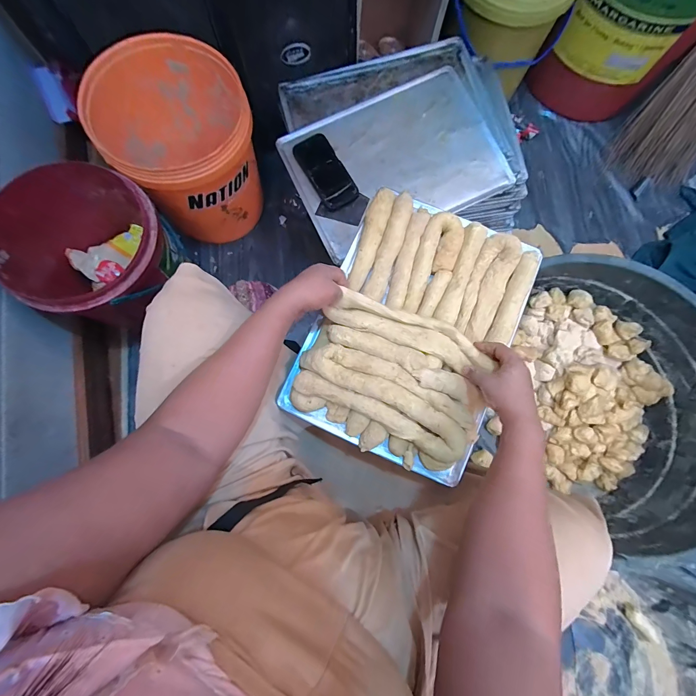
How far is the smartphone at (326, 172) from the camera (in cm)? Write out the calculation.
Opposite edges: (305, 138), (346, 205)
Physical size parallel to the image plane ≈ 17.4 cm
Apparent size = √((346 − 305)² + (205 − 138)²) = 79 px
Focal length ≈ 320 px
Depth = focal length × physical size / apparent size = 320 × 17.4 / 79 = 70.5 cm
